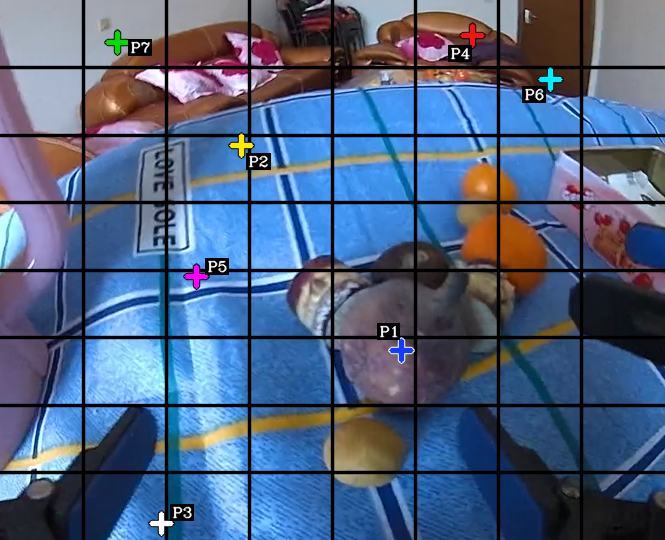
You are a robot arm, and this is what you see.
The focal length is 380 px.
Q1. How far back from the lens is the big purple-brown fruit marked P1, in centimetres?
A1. about 11.9 cm

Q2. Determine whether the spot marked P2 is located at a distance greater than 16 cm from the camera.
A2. yes

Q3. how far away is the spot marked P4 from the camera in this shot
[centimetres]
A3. about 288.5 cm

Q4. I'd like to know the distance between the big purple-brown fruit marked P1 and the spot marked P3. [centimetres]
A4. about 10.4 cm

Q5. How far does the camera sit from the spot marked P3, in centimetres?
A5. about 9.9 cm

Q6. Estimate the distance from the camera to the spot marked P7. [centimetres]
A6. about 184.7 cm

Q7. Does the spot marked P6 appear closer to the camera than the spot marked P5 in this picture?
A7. no

